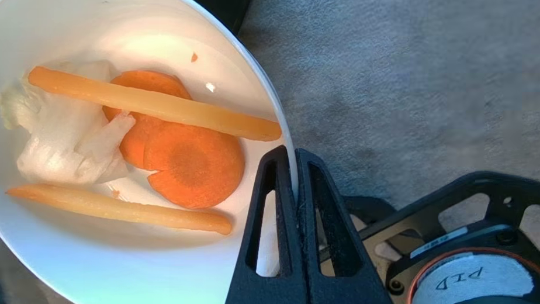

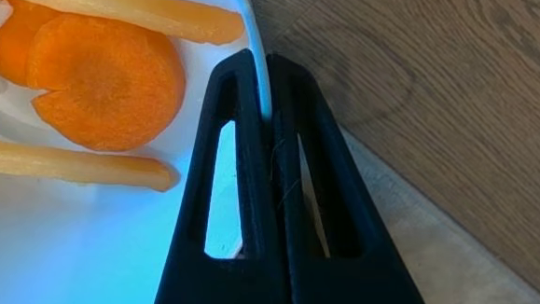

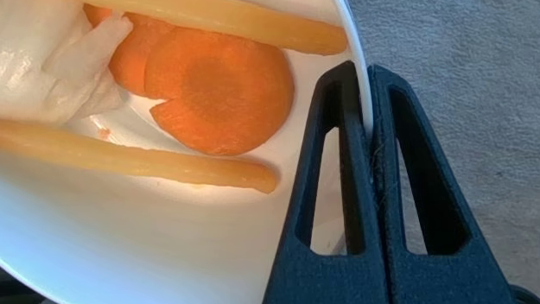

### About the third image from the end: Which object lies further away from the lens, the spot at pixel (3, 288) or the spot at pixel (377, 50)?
spot at pixel (3, 288)

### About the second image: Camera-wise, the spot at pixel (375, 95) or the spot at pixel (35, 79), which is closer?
spot at pixel (35, 79)

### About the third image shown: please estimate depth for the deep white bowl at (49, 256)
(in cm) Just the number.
15.3

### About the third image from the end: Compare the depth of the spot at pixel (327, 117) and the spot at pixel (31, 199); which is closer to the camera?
spot at pixel (31, 199)

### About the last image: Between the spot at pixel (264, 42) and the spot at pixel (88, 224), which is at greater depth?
spot at pixel (88, 224)

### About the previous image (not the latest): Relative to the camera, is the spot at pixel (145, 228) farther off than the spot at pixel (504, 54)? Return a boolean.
False

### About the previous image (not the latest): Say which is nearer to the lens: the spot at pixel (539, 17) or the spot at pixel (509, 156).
spot at pixel (539, 17)

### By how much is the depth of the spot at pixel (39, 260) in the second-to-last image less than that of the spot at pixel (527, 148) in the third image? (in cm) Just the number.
60.9

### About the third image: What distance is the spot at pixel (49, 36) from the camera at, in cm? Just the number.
14.5

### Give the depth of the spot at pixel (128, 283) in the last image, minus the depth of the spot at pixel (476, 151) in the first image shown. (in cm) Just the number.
-56.8

